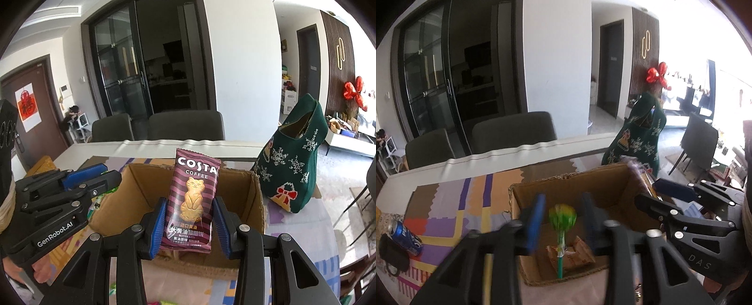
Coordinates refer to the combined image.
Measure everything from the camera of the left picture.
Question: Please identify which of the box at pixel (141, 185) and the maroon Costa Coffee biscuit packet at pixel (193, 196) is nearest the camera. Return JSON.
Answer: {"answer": "maroon Costa Coffee biscuit packet"}

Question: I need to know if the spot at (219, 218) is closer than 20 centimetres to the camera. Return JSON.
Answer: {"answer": true}

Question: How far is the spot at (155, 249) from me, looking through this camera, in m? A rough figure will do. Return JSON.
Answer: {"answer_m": 0.07}

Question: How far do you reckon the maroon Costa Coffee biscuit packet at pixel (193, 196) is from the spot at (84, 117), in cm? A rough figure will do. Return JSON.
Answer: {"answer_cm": 219}

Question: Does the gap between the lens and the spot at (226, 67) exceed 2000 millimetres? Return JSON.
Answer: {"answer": false}

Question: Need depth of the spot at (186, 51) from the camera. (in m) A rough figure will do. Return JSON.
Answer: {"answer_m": 1.12}

